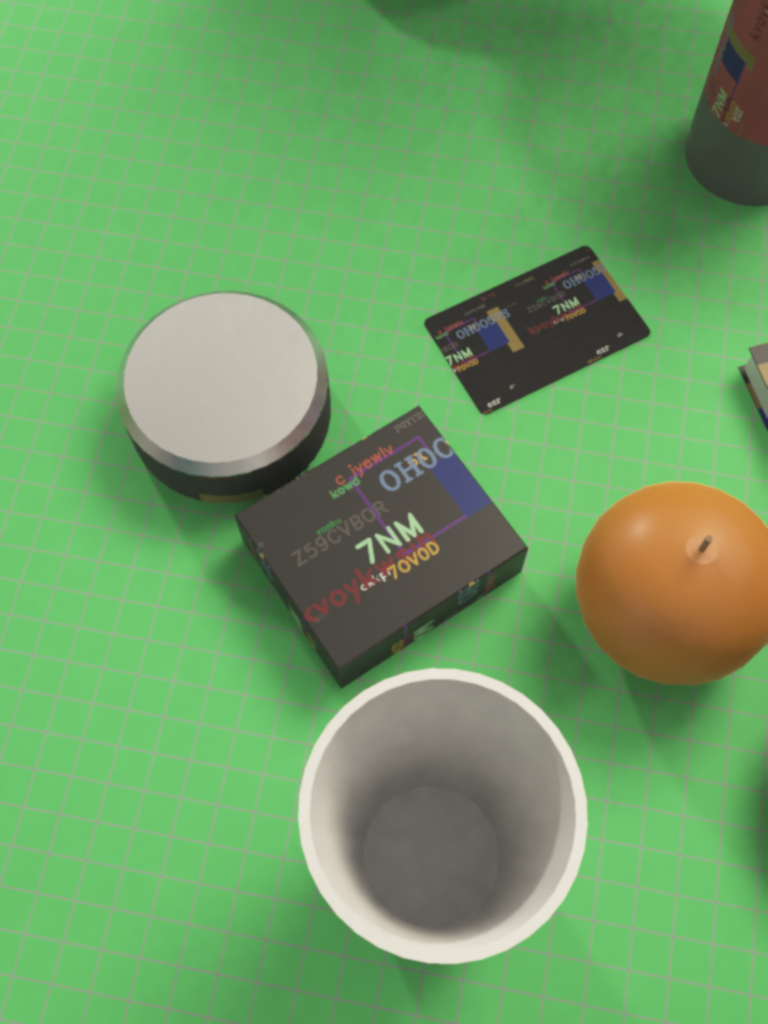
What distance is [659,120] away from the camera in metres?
0.550

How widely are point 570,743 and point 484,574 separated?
0.072 m

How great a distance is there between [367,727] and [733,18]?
0.325m

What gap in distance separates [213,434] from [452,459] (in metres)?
0.094

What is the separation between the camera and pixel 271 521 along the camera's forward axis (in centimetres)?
44.0

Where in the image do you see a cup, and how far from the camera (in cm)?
(442, 816), 42.0 cm

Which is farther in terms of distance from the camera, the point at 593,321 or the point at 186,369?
the point at 593,321

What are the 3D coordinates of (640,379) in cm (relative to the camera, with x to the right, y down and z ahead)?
(11.0, -5.7, 49.5)

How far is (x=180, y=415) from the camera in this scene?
0.451m

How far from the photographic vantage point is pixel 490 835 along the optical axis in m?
0.418

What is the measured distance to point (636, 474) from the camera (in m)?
0.478

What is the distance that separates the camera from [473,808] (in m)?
0.421

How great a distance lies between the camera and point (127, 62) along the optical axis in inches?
22.31

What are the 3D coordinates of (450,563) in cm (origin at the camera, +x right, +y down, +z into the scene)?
(2.5, 1.9, 43.3)

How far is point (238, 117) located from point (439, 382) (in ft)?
0.568

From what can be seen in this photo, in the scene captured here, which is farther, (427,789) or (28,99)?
(28,99)

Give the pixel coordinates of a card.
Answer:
(536,329)

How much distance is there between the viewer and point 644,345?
502 millimetres
